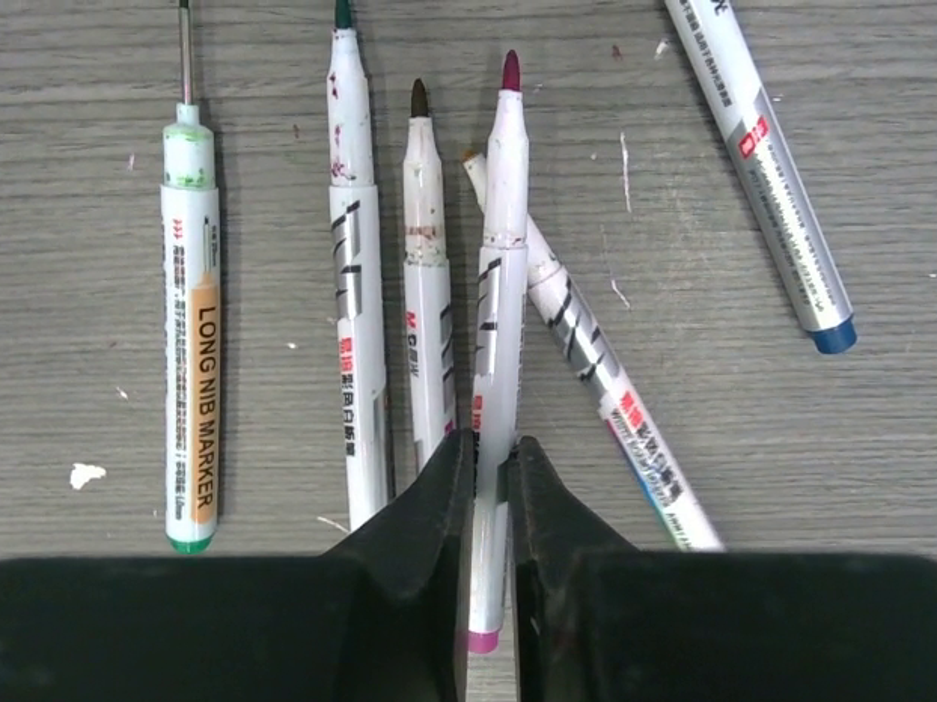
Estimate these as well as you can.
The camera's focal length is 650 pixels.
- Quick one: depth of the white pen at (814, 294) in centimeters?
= 14.0
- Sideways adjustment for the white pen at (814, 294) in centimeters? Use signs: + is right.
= 7.0
